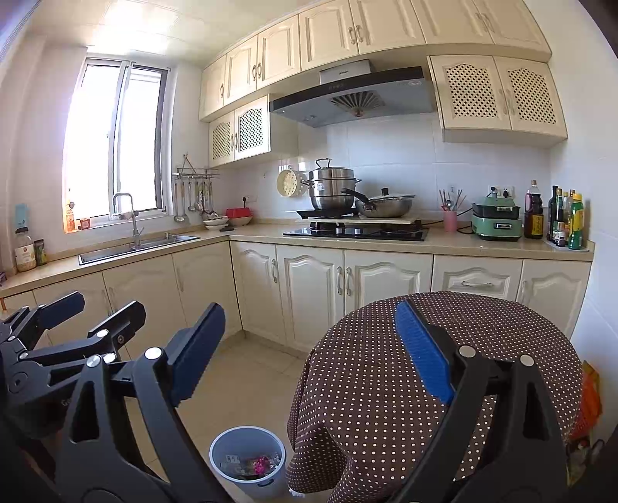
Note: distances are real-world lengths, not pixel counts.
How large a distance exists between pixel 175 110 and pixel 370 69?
1592 mm

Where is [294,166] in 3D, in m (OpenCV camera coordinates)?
(-0.127, -0.568, 1.839)

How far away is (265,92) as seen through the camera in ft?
4.74

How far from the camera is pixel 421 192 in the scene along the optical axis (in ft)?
4.46

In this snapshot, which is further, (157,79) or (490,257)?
(157,79)

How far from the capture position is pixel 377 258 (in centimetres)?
100.9

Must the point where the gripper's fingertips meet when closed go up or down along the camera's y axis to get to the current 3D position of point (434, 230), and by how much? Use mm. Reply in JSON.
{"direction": "up", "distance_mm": 77}

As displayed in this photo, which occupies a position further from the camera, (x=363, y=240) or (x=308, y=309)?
(x=308, y=309)

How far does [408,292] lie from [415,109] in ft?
3.59

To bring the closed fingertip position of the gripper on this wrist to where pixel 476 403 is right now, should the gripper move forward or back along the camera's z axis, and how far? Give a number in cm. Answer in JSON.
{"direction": "back", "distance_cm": 8.4}

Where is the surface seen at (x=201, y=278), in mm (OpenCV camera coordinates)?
(-665, 247, 1330)

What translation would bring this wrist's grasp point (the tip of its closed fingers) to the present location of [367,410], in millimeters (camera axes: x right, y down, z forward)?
(79, 202, 132)

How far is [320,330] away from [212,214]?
136.8 centimetres

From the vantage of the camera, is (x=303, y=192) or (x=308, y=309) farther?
(x=303, y=192)

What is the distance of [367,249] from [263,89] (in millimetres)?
1270

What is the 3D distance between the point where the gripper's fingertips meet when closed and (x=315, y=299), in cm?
113.6

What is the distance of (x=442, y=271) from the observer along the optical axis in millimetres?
861

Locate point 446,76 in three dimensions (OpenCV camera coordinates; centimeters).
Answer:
(70.3, -83.4, 87.3)

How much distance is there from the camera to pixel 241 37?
4.626 feet

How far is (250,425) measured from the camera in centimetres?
83.7

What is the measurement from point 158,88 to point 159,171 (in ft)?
2.70

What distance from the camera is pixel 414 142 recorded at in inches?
52.28

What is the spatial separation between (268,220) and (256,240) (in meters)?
0.70

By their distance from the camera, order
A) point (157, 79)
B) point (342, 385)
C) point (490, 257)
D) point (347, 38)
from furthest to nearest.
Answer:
point (157, 79), point (347, 38), point (490, 257), point (342, 385)

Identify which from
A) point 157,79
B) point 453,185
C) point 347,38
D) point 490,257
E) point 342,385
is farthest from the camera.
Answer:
point 157,79

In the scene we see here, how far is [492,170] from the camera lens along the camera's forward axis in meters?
1.09

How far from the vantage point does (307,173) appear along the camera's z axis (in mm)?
1788
